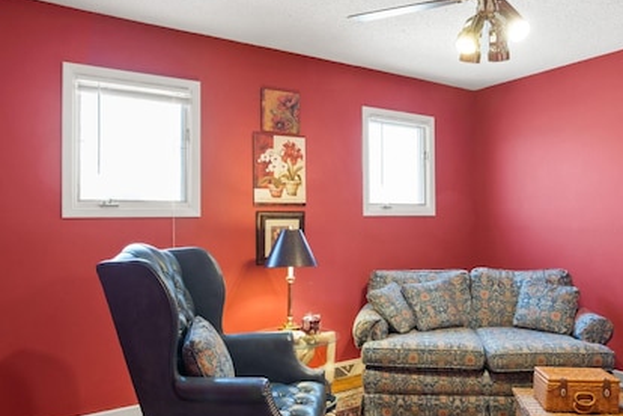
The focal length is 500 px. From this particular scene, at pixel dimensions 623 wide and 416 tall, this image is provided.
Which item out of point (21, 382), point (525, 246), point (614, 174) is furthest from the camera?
point (525, 246)

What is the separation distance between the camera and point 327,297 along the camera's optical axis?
3.94 metres

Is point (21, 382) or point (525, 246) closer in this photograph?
point (21, 382)

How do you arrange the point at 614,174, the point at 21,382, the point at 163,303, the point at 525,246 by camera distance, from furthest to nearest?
the point at 525,246, the point at 614,174, the point at 21,382, the point at 163,303

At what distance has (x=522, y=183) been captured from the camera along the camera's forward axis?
436 cm

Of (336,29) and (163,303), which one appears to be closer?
(163,303)

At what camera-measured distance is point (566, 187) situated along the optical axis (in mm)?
3987

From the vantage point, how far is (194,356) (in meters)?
1.97

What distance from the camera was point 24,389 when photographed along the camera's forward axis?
295cm

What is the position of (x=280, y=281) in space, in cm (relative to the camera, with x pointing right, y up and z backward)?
(-22, -54, -375)

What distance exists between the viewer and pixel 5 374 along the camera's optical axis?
114 inches

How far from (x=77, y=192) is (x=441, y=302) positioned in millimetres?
2500

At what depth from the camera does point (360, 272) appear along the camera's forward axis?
412cm

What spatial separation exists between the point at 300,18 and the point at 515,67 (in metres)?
1.98

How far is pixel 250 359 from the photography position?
99.1 inches

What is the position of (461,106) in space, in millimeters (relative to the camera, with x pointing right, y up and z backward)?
(1467, 990, -4776)

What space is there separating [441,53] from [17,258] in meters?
3.11

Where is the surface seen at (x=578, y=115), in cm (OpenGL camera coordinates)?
(218, 75, -389)

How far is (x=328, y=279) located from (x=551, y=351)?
171cm

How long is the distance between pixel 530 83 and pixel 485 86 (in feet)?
1.64

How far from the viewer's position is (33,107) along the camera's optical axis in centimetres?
300

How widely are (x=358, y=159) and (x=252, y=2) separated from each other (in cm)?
160

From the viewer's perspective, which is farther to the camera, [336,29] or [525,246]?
[525,246]
